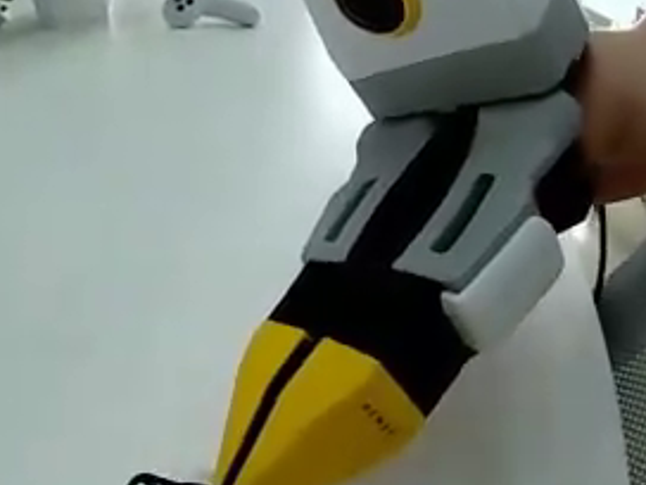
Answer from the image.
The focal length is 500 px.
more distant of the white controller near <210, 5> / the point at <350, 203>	The white controller near <210, 5>
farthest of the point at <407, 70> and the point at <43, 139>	The point at <43, 139>
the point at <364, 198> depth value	15.2 cm
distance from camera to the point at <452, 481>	15.6 cm
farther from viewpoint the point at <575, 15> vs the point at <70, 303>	The point at <70, 303>
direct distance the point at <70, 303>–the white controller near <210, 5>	54.0 cm
